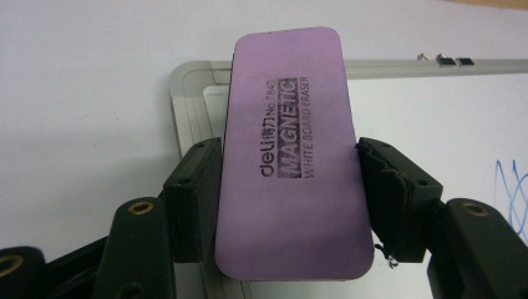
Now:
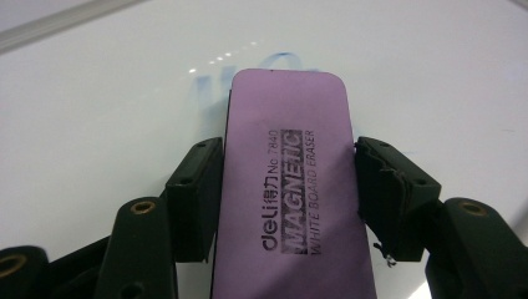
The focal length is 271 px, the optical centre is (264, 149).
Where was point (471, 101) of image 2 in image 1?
out of view
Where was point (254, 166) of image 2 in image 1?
moved
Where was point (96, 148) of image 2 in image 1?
hidden
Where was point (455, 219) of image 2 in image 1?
on the gripper
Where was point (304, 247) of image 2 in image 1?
moved
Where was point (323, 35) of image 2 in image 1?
out of view
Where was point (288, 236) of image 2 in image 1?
moved
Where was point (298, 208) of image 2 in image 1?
moved
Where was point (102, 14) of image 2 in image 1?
[414, 72]
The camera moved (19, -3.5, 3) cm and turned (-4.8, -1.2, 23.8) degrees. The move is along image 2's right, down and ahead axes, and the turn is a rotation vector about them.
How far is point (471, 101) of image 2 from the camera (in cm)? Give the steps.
Match in image 1: out of view, so can't triangulate
Depth by eye ≈ 15.8 cm
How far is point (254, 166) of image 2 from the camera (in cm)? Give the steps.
Match in image 1: it moved, so can't triangulate
Depth by eye ≈ 8.9 cm
